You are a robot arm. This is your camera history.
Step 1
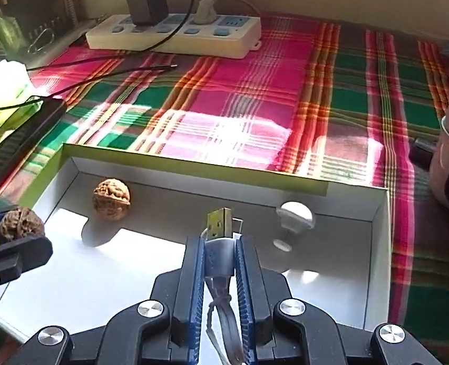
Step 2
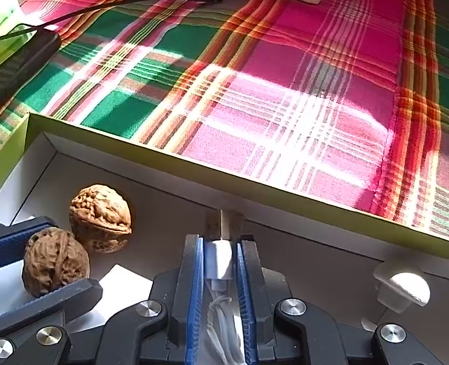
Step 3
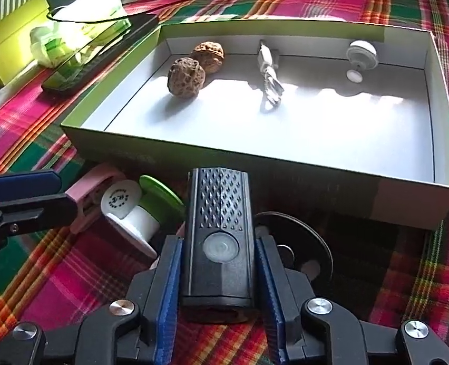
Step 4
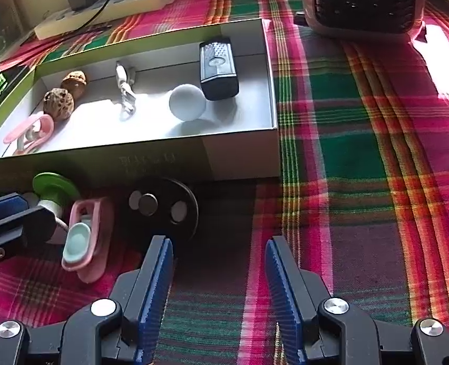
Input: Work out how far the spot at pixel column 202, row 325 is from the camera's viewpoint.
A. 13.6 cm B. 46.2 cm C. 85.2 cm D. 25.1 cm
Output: A
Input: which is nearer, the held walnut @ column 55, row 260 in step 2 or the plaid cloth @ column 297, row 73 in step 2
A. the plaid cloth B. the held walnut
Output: B
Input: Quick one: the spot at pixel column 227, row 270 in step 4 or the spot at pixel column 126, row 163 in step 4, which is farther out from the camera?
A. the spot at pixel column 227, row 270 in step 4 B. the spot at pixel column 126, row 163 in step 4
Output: B
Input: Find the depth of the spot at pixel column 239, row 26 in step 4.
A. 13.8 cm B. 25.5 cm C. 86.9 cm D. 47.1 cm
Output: B
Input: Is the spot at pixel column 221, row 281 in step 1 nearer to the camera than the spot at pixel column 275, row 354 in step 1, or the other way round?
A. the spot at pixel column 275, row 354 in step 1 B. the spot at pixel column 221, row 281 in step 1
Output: A
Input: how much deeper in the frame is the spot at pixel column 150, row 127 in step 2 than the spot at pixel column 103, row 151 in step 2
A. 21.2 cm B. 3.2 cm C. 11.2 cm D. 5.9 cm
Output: B
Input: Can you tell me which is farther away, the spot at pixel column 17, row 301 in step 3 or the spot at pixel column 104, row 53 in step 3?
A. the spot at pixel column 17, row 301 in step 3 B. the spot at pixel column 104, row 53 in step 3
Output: B
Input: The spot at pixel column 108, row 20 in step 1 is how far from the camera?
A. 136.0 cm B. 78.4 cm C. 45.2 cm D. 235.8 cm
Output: C
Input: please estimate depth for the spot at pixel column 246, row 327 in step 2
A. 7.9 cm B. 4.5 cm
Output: A
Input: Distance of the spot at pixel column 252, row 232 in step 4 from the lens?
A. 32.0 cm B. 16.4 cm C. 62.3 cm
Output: B
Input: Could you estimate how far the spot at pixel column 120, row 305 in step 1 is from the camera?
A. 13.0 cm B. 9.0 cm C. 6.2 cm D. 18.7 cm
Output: D
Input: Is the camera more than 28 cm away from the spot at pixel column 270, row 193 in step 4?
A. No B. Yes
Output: A
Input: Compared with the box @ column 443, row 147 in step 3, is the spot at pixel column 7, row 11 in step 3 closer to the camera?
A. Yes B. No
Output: B
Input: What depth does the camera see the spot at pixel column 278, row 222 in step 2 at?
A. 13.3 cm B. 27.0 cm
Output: A
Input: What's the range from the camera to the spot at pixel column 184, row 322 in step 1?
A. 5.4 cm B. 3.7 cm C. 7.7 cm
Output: C
